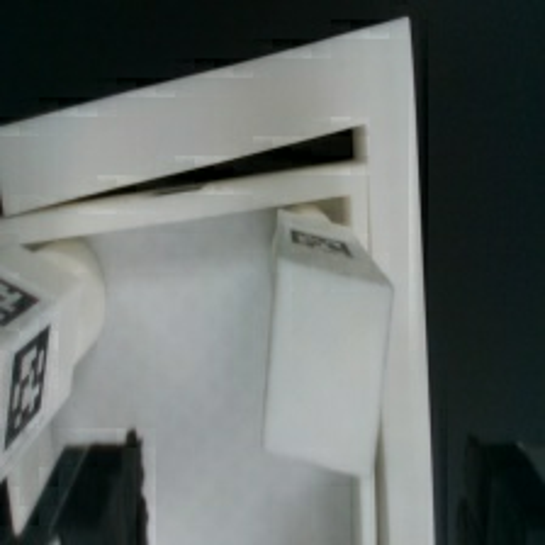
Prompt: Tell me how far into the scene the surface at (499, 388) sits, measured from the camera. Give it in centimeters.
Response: 19.5cm

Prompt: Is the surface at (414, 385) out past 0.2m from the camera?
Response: no

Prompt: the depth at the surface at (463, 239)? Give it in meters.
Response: 0.188m

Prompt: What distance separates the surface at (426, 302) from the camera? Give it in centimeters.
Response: 19.1cm

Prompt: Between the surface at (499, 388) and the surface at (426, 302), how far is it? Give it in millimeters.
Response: 46mm

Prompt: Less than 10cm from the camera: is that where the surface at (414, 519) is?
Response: no

